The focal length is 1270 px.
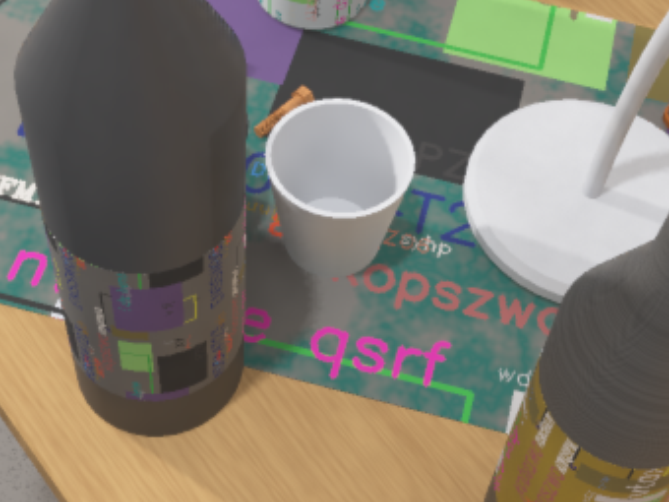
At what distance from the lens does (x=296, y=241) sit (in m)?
0.690

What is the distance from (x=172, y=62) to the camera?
45.1 centimetres

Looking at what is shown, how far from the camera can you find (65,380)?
0.672 meters

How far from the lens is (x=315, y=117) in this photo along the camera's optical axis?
0.692 metres

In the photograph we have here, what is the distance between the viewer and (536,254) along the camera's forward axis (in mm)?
711

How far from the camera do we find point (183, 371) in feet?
1.986

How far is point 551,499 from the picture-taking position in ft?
1.793

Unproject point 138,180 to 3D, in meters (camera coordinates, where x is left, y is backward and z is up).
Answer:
(0.073, -0.474, 0.026)

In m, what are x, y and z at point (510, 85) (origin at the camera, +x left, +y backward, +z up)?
(-0.113, -0.803, 0.106)

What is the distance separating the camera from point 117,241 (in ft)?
1.666

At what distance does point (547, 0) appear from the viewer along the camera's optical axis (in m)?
0.848

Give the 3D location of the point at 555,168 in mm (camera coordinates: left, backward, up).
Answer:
(-131, -746, 49)
